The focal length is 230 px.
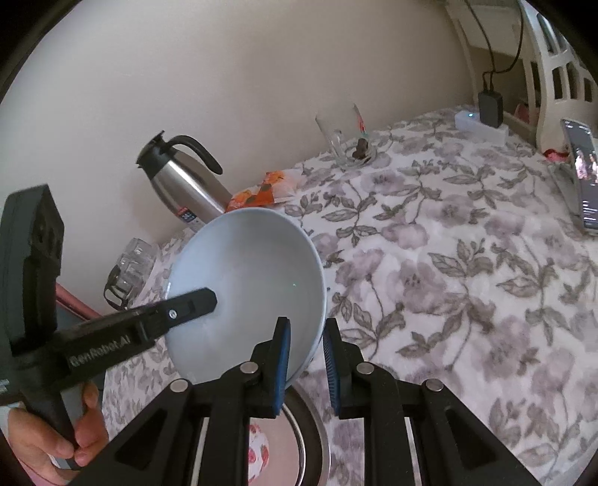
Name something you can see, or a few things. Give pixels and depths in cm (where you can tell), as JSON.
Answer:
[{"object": "phone", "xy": [583, 180]}, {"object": "round metal-rimmed dish", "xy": [307, 441], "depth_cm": 17.6}, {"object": "clear glass", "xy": [127, 269]}]

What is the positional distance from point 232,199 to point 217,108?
0.776 feet

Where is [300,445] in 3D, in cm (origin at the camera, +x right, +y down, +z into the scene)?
(-0.3, 17.6, 17.2)

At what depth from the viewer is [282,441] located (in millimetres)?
206

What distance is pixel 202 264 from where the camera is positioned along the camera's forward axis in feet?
0.505

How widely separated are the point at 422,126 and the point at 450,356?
0.458 meters

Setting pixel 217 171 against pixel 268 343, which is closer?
pixel 268 343

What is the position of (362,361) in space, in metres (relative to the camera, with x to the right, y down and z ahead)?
(0.024, 0.040, 0.086)

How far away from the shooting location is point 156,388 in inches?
13.79

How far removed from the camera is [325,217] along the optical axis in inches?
14.77

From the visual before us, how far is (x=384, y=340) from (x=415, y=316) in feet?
0.140

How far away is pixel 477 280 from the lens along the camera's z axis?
0.203m

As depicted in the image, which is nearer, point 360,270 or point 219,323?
point 219,323

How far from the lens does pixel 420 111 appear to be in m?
0.433

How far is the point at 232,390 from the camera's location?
0.066 metres

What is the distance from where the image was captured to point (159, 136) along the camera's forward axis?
343mm

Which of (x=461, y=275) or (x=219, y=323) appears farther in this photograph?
(x=461, y=275)

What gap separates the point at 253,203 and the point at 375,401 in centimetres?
44.7
